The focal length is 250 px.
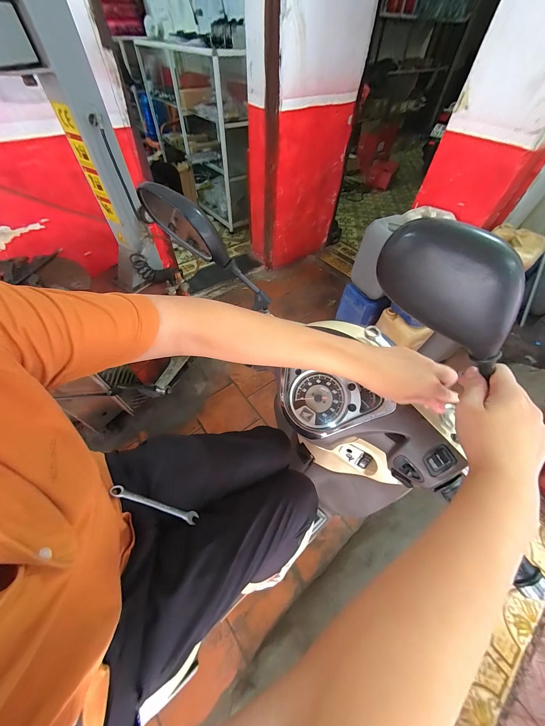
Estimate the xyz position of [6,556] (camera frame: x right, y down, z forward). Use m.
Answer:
(-0.195, 0.142, 0.183)

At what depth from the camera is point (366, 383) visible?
31.6cm

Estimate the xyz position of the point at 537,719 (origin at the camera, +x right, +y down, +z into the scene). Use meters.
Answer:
(0.915, 1.231, 0.862)

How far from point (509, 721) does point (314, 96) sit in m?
3.070

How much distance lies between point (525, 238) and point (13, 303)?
1.996 m

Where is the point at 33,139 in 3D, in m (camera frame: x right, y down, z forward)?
(-1.088, -1.018, 1.136)

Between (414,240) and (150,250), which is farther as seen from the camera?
(150,250)

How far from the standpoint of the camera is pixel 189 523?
442 mm

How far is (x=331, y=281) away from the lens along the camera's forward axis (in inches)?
87.23

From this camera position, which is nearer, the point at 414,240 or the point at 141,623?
the point at 414,240

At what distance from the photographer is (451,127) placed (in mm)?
1281

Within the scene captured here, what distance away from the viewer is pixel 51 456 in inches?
9.42

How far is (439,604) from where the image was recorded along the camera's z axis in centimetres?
16.3

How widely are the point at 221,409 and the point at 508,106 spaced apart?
209.2 centimetres

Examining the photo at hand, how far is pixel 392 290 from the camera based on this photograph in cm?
26.4

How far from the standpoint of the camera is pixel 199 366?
1686 millimetres

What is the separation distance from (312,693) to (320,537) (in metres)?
1.163

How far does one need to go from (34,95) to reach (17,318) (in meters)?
1.576

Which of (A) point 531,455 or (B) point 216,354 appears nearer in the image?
(A) point 531,455

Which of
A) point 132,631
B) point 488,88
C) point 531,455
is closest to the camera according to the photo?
point 531,455

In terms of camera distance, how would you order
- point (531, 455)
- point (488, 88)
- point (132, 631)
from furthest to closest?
point (488, 88) > point (132, 631) > point (531, 455)

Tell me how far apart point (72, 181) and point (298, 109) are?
1.442 metres

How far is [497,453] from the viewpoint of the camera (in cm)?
21.9
